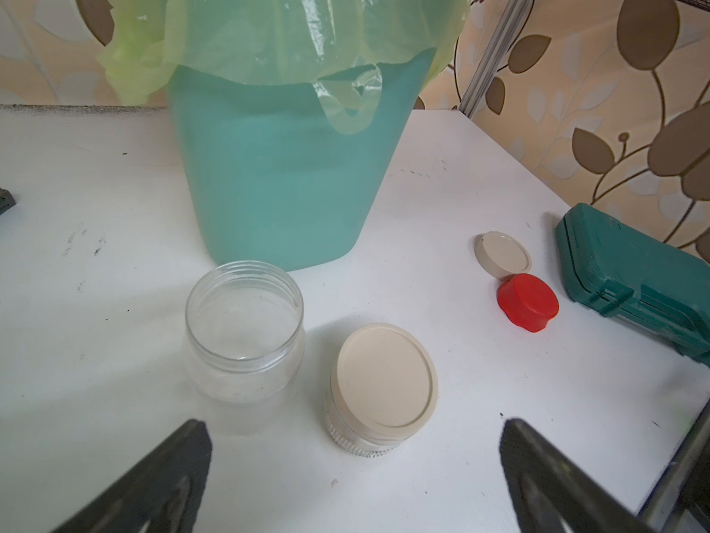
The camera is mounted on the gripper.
Do you know how far the fingertips are from the beige lid at pixel (384, 374)?
a. 12.9 cm
b. 21.6 cm
Answer:
a
How far is the red lid at pixel (526, 298) from where the picture was taken?
a. 77.5 cm
b. 37.1 cm
c. 337.9 cm
d. 161.8 cm
Answer:
b
What lateral offset do the fingertips have to make up to be aligned with the red lid at pixel (526, 298)?
a. left by 21.5 cm
b. right by 21.5 cm
Answer:
b
